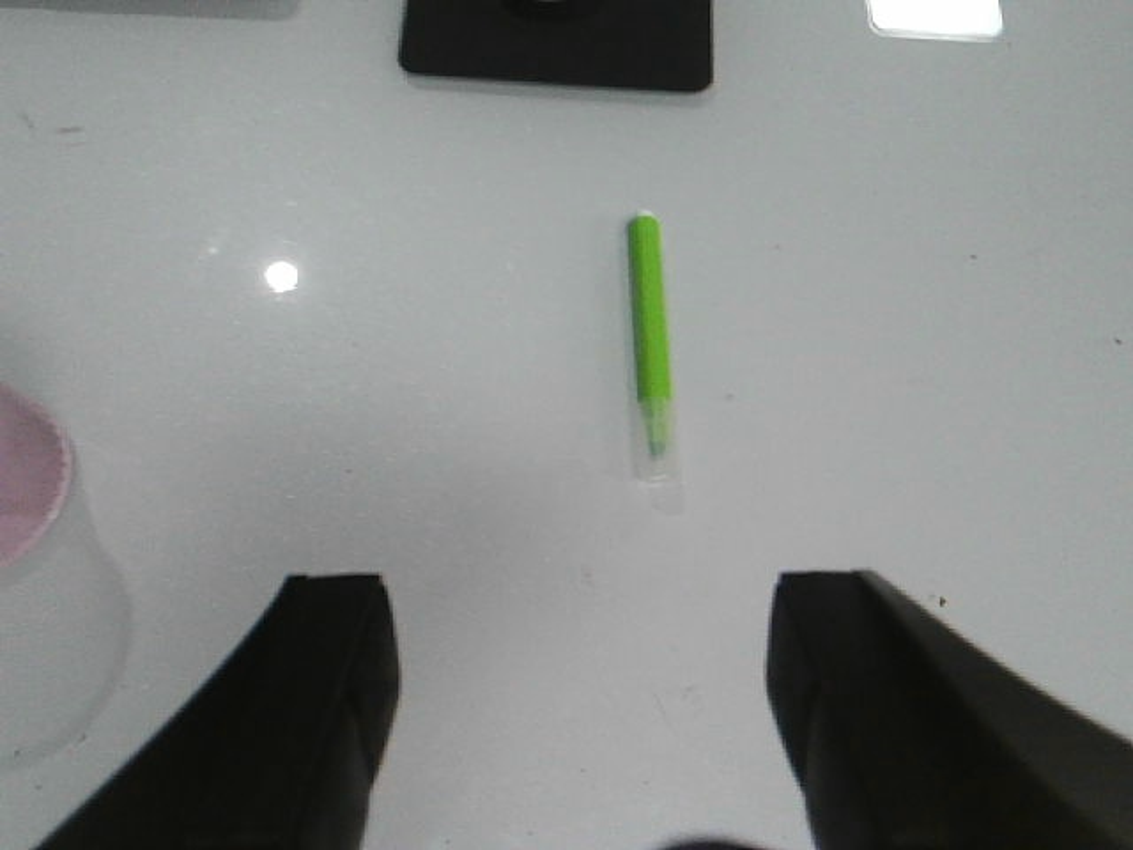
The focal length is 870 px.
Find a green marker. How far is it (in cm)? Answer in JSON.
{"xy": [650, 328], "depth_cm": 39.2}
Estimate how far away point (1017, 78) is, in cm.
46.9
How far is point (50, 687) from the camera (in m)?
0.337
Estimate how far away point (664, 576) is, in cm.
36.6
